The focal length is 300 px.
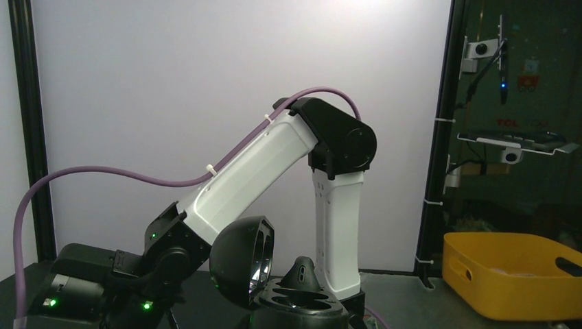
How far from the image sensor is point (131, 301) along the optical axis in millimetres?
309

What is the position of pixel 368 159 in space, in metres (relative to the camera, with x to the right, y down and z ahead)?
(0.097, -0.010, 0.389)

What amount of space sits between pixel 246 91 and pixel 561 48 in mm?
2883

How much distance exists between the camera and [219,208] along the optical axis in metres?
0.337

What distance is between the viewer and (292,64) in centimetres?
72.1

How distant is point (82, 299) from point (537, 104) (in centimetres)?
318.6

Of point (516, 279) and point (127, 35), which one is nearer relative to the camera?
point (516, 279)

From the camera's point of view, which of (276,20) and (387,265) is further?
(387,265)

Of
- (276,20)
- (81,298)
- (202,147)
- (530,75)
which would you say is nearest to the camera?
(81,298)

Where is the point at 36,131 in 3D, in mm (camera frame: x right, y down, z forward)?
(-647, -90, 744)

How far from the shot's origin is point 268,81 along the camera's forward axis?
0.730m

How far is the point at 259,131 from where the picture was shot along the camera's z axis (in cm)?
37.9

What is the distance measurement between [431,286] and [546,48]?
2651 millimetres

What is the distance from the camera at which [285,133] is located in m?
0.353

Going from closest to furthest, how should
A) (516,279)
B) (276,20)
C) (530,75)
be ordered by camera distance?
1. (516,279)
2. (276,20)
3. (530,75)

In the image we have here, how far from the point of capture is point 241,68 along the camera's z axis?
0.725m

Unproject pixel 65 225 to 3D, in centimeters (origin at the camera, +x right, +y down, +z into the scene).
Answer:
(-62.7, 16.0, 81.2)

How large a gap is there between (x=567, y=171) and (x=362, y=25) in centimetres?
295.6

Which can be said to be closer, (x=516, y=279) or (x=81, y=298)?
(x=81, y=298)

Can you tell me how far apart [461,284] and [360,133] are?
0.546 meters

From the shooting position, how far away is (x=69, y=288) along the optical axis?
0.282 m

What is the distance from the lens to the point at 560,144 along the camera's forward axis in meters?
0.641

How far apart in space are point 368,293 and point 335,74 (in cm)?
53.1
